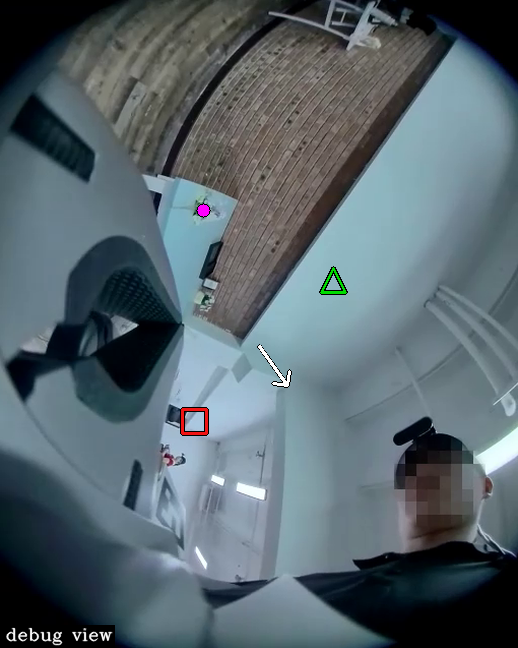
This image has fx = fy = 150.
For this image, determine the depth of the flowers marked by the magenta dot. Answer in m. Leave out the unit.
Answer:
0.57
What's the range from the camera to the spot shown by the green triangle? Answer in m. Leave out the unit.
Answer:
1.17
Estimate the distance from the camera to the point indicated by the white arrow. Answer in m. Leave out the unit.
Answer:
1.80
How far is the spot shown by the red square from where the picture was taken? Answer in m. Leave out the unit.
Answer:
3.83
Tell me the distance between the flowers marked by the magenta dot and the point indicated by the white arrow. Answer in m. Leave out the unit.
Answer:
1.86
